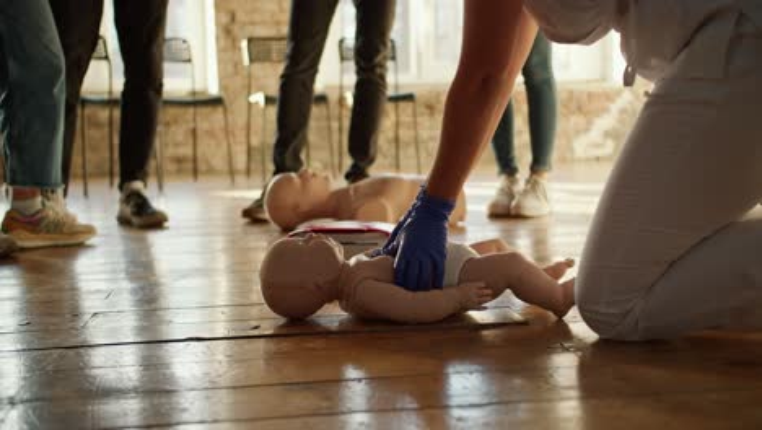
Find the depth of the sneaker seen at column 139, row 210. [feet] Answer in a sentence.
Answer:
The sneaker seen at column 139, row 210 is at a depth of 13.5 ft.
Compare the depth of the second baby mannequin seen at column 344, row 201 and the blue latex glove seen at column 422, row 245; which is closer to the camera? Answer in a sentence.
Answer:
The second baby mannequin seen at column 344, row 201 and the blue latex glove seen at column 422, row 245 differ in depth, and the closer of them is the blue latex glove.
From the camera, how far is the spot at column 541, row 61? [feet] Answer in a sentence.
Answer:
From the lens, the spot at column 541, row 61 is about 13.7 ft away.
